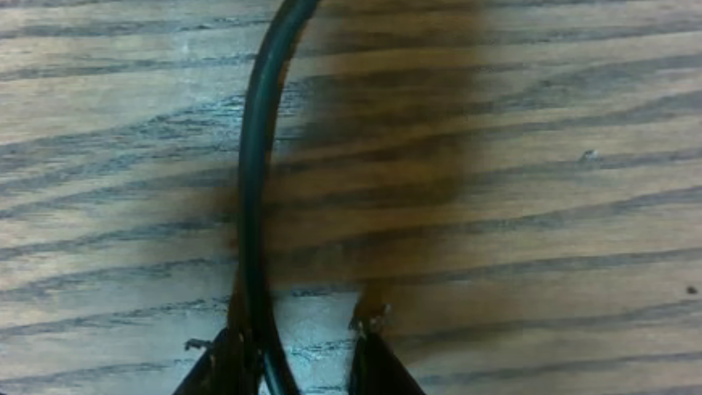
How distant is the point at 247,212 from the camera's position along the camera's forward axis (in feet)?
0.289

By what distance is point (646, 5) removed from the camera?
0.258 feet

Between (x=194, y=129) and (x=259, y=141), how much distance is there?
1.1cm

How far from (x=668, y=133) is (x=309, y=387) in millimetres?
76

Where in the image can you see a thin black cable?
[260,168]

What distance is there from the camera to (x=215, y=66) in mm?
80

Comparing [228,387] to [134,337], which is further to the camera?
[134,337]

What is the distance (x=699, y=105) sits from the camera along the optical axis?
0.084 m

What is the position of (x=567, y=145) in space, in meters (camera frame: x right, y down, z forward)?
(0.034, -0.008, 0.086)

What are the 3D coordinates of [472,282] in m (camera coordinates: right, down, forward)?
(0.021, 0.015, 0.094)

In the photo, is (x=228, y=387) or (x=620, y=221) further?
(x=620, y=221)

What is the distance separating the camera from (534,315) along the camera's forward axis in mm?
97

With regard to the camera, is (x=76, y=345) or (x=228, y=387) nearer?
(x=228, y=387)

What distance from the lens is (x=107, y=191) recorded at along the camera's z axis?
0.087 m

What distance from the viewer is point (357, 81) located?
8.1cm

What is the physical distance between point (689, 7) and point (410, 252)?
5.6 cm

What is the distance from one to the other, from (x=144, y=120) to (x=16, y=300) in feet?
0.145

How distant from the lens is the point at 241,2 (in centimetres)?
7.7
